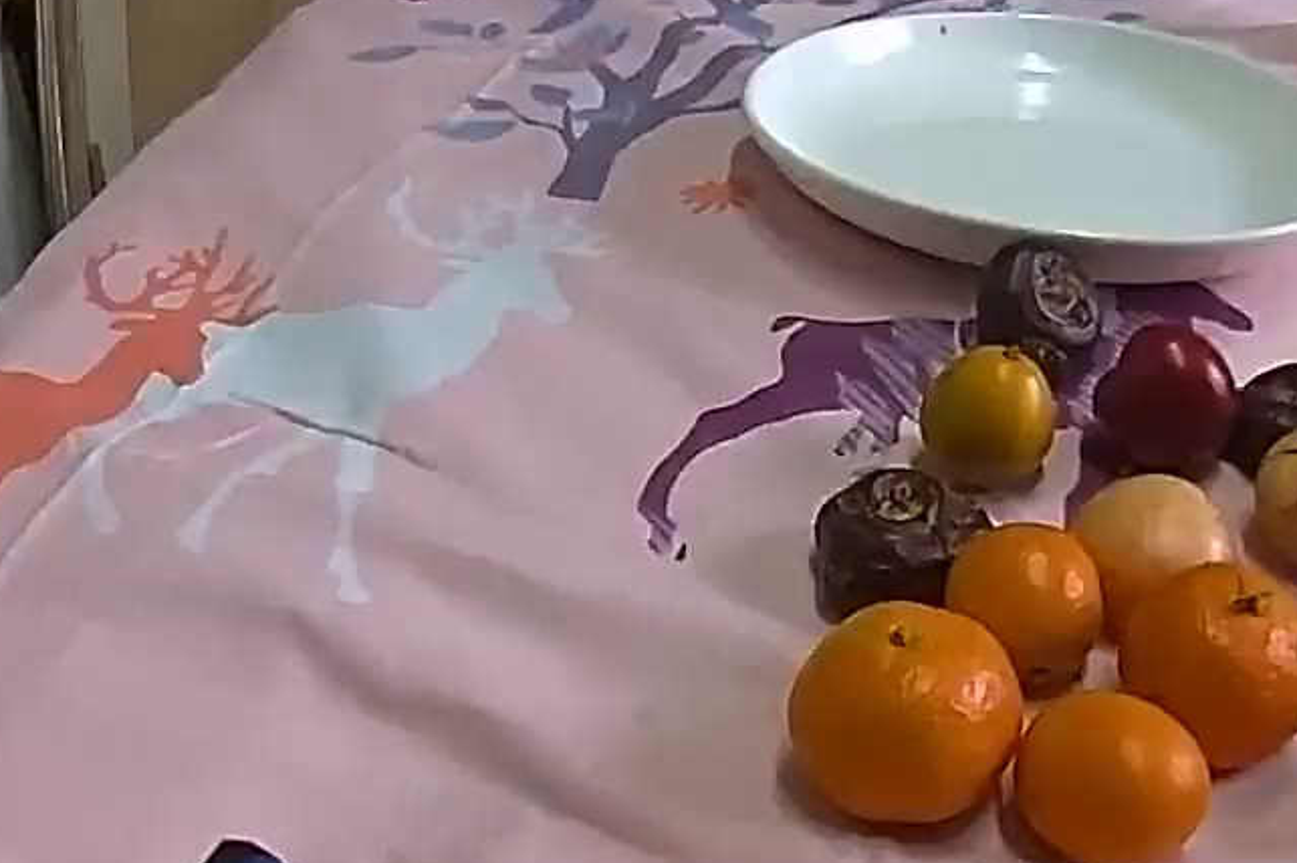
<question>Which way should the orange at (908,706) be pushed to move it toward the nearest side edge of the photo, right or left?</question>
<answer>right</answer>
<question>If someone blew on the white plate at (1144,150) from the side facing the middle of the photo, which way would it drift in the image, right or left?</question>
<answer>right</answer>
